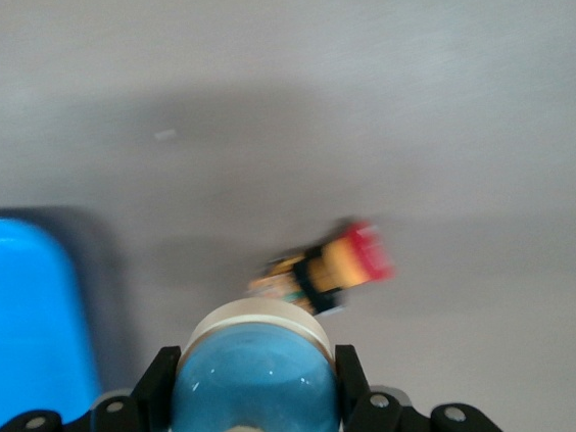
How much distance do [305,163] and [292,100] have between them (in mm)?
37

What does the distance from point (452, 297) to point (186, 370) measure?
18.8 centimetres

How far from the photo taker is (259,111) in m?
0.227

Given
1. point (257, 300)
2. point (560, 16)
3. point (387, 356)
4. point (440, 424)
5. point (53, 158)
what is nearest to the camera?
point (440, 424)

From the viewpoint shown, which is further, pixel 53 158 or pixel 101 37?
pixel 53 158

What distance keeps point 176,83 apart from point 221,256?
0.109 m

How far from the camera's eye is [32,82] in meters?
0.229

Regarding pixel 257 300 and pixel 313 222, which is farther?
pixel 313 222

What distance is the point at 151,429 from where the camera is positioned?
4.65 inches

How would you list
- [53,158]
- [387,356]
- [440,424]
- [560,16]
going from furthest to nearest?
[387,356]
[53,158]
[560,16]
[440,424]

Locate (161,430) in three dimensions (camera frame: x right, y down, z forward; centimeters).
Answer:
(-4.1, 7.0, 12.7)

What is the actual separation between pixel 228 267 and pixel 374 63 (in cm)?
15.0

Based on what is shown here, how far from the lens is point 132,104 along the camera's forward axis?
0.230m

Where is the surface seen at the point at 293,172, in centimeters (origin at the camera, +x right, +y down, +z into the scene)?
(0.3, -2.6, 23.6)

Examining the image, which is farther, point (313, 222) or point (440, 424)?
point (313, 222)

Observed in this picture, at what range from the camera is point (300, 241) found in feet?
0.815

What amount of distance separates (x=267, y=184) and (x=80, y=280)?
14.6cm

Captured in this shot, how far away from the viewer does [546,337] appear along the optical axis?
258mm

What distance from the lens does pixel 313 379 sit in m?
0.124

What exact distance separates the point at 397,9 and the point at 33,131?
0.731 ft

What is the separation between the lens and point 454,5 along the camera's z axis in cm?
20.5

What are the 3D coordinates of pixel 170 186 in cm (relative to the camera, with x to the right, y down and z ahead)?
(-7.3, -1.8, 24.3)

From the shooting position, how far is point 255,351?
12.3cm
